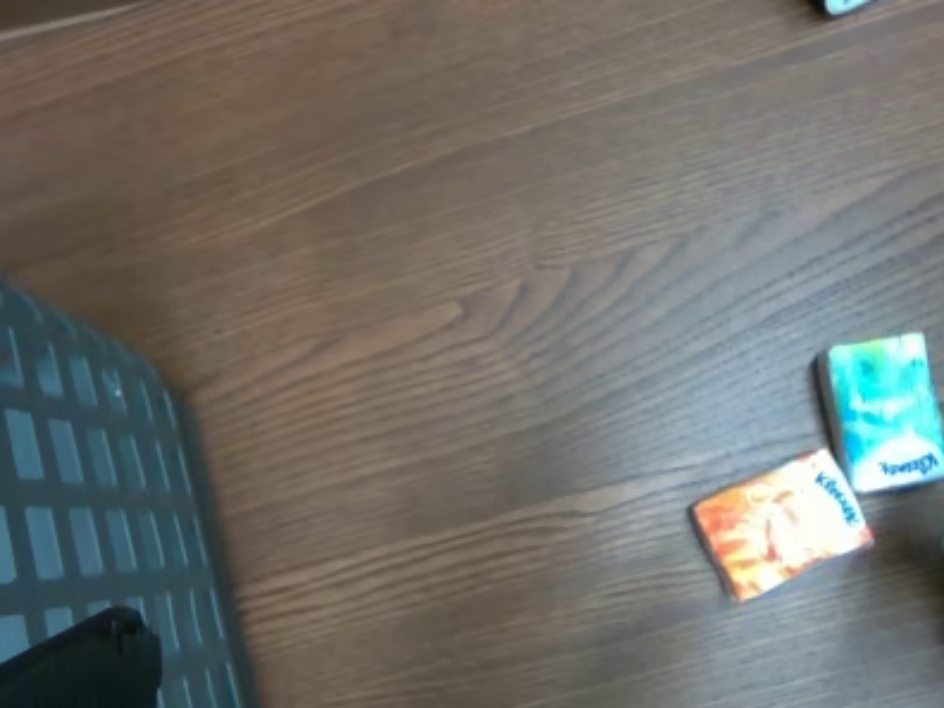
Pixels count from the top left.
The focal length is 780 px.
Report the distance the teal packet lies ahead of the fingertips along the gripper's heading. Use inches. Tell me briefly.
About 10.0 in, forward only.

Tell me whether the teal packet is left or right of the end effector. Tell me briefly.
The answer is right.

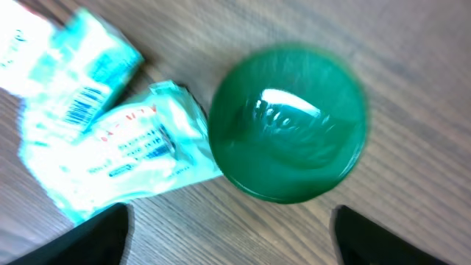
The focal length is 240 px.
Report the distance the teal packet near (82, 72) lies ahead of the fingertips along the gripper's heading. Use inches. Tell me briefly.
About 2.5 in, forward only.

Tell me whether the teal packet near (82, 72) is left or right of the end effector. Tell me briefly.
The answer is left.

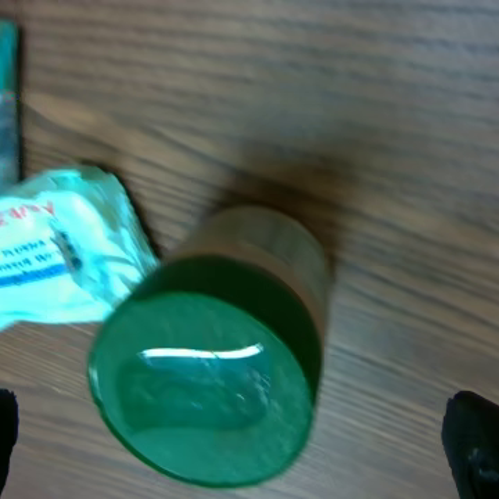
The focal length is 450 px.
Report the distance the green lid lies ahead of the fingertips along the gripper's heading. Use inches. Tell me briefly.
About 0.7 in, forward only.

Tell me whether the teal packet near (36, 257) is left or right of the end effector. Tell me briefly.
The answer is left.

